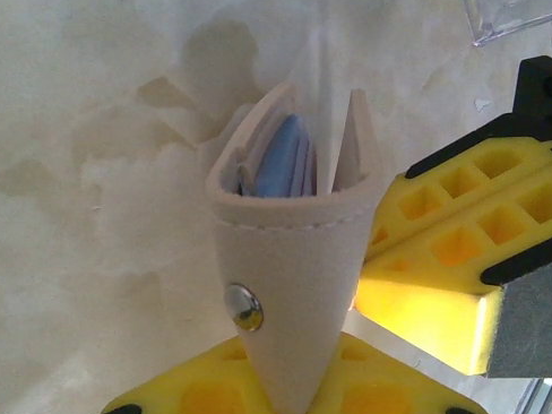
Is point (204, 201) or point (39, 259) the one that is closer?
point (39, 259)

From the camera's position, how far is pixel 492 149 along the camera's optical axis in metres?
0.123

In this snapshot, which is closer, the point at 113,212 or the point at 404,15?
the point at 113,212

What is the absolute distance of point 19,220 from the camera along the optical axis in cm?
9.2

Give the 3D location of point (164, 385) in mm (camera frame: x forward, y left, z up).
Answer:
(72, 18, -28)

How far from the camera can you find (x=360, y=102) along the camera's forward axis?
0.099 meters

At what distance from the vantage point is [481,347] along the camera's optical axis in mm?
105

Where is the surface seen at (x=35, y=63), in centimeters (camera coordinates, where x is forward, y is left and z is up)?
(9.1, 4.9, 2.9)

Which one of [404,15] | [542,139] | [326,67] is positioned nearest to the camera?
[542,139]

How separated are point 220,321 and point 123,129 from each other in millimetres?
59

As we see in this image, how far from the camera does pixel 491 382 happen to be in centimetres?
26.4

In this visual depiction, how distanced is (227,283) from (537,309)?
0.260 ft

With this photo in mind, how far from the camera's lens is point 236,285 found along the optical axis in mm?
58

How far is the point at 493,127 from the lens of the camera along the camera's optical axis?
0.129 m

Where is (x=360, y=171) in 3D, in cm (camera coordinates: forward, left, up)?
(6.5, -1.2, 0.5)

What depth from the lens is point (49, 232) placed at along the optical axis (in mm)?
96

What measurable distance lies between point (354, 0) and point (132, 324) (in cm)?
12.6

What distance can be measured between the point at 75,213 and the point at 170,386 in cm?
4.8

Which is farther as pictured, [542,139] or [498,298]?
[542,139]

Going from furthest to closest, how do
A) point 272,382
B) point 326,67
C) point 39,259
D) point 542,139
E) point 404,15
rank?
point 404,15 > point 326,67 > point 542,139 > point 39,259 > point 272,382

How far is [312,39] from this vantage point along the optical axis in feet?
0.464

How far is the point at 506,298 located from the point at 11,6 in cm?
11.9

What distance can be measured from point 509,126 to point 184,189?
9.4 cm
